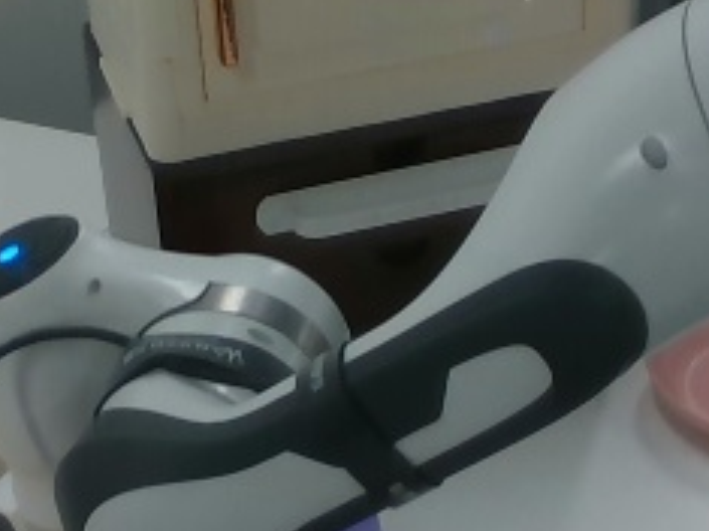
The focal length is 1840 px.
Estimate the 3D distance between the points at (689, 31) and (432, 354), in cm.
14.6
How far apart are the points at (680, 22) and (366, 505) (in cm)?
21.3
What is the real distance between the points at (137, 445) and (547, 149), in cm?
19.4
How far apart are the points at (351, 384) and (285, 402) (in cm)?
3.0
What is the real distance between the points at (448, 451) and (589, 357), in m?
0.07
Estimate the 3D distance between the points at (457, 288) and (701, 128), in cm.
10.2
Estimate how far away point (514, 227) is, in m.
0.66
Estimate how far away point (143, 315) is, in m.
0.80
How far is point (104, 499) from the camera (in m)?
0.72
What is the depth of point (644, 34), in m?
0.68
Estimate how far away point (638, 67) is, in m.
0.66
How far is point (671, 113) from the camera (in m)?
0.64
